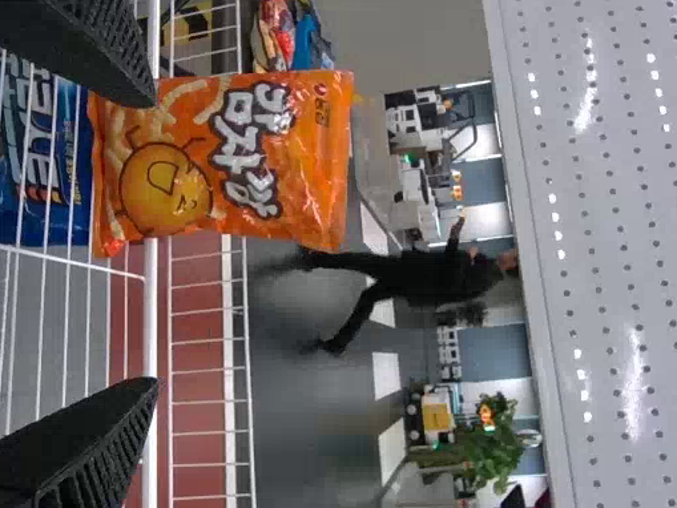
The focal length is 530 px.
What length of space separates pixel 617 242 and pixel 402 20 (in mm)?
1858

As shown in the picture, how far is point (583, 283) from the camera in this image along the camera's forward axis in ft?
1.34

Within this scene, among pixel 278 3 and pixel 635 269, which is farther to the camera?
pixel 278 3

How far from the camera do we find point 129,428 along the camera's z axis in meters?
0.13

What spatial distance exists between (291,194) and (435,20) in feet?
6.07

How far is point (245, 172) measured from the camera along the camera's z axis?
431mm

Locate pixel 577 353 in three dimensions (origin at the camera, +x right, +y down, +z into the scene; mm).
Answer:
(187, 78, 402)

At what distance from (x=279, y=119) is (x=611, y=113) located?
0.28 metres

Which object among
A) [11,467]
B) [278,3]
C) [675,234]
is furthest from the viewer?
[278,3]

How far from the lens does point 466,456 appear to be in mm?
6362

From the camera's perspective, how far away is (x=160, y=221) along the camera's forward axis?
0.44m

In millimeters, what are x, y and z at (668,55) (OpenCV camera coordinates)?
(280, -169, 423)

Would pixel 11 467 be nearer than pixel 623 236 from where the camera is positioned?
Yes

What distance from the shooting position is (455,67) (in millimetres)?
2293

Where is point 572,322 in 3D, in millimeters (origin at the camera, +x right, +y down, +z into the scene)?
(185, 54, 406)

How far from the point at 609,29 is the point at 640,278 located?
0.22 meters

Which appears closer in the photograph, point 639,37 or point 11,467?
point 11,467

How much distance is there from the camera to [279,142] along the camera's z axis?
43.4 centimetres

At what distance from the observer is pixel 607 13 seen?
439 millimetres

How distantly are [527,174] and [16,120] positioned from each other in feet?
1.42

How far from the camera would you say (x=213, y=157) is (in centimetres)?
42.9

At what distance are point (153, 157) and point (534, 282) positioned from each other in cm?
32.3

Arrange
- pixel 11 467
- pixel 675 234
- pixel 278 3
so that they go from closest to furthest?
pixel 11 467
pixel 675 234
pixel 278 3
